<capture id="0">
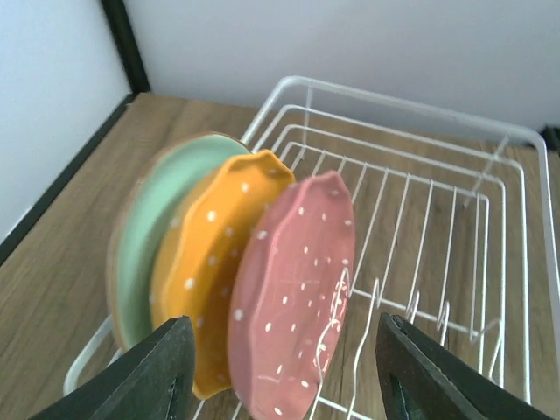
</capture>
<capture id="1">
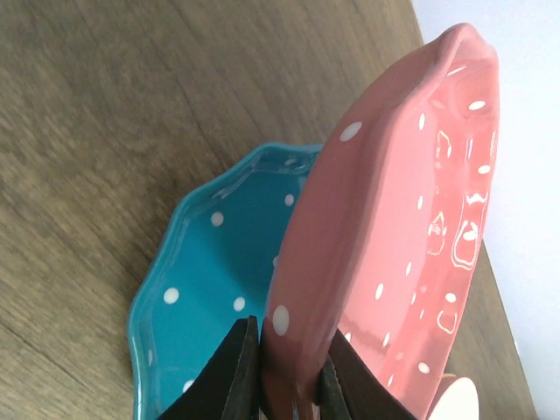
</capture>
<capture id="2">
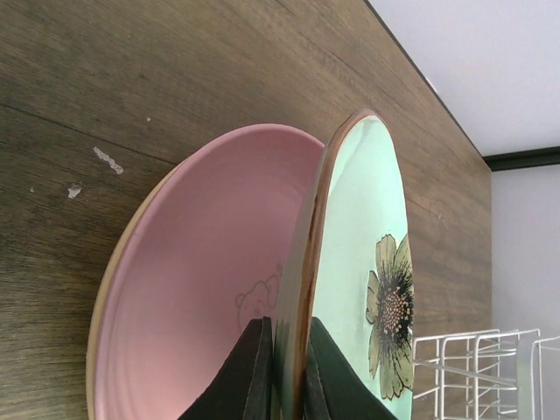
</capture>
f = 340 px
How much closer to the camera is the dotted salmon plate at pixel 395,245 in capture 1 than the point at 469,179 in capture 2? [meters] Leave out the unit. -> 0.419
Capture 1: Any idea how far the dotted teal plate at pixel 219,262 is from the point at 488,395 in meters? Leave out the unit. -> 0.538
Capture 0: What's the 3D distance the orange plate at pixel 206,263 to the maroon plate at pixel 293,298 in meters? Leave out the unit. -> 0.069
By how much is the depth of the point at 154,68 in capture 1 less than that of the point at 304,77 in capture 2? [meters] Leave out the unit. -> 0.095
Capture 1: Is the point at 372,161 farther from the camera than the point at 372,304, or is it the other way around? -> point at 372,304
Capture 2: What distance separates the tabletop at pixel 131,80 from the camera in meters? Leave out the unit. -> 0.158
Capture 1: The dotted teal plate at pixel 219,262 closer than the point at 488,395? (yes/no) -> Yes.
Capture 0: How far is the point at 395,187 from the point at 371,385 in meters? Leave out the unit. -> 0.265
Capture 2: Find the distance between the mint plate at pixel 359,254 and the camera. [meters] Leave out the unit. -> 0.181
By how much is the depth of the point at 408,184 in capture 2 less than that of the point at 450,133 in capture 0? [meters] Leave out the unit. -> 0.195
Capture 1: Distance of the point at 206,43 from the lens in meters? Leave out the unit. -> 0.180
